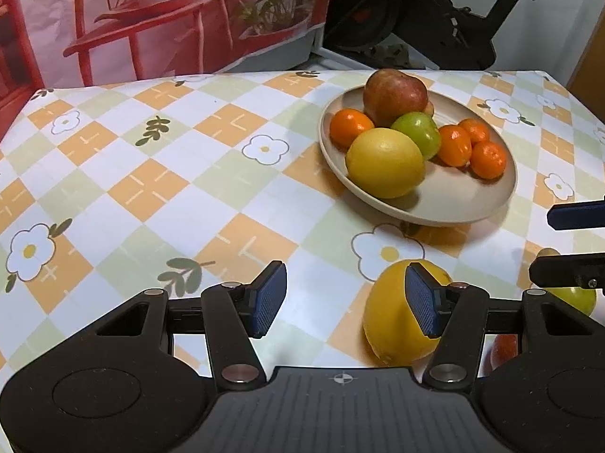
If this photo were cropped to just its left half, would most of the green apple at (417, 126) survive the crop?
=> no
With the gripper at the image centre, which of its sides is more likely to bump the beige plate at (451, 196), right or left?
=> right
